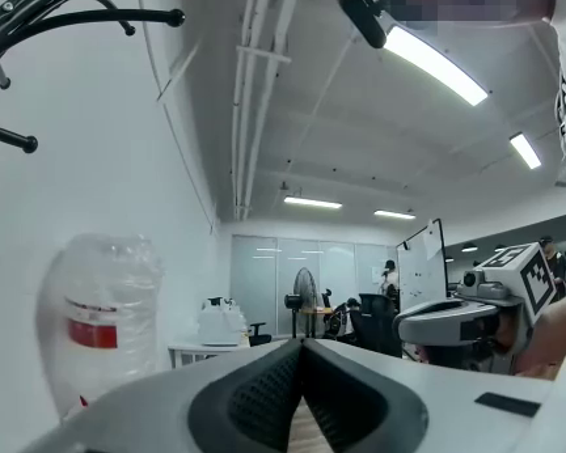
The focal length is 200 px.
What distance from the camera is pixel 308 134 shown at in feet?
10.574

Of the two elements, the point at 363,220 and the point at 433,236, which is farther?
the point at 363,220

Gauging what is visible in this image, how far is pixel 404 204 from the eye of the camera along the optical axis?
517.0 centimetres

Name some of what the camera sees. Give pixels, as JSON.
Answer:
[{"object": "large clear bottle", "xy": [97, 324]}]

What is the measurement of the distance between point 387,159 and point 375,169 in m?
0.435

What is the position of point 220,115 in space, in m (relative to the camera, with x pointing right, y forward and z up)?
(-0.906, 2.647, 1.601)

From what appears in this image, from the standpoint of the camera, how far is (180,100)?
3.939 ft

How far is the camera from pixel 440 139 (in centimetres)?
281.5

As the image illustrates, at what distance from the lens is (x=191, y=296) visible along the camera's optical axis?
201.8cm

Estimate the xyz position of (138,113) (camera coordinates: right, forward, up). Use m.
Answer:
(-0.648, 0.729, 0.513)

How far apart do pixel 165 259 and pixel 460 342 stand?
1.535m

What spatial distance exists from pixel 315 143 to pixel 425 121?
1.906 m

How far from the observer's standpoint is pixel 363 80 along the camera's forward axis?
7.049 feet

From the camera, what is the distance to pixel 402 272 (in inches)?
81.24

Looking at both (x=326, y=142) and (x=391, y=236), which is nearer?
(x=326, y=142)

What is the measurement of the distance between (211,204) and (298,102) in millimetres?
2024

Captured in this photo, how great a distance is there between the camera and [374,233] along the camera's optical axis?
17.381 feet

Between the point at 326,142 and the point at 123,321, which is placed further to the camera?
the point at 326,142
